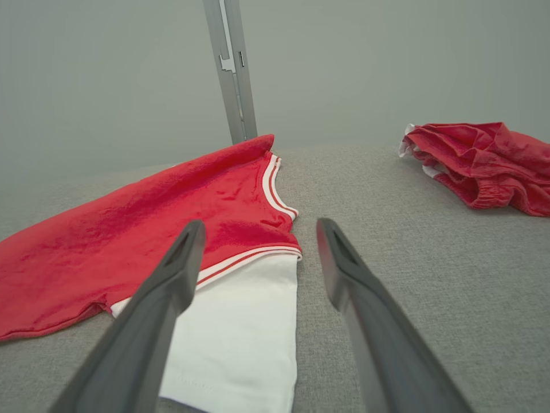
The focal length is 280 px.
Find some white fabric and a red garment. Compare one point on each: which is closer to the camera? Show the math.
White fabric: at (231, 362), depth ≈ 18.7 cm
Red garment: at (503, 170), depth ≈ 24.4 cm
Compare the depths: 18.7 < 24.4
Closer to the camera: white fabric
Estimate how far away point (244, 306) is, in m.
0.22
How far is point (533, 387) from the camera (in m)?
0.15
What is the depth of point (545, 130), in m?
0.76
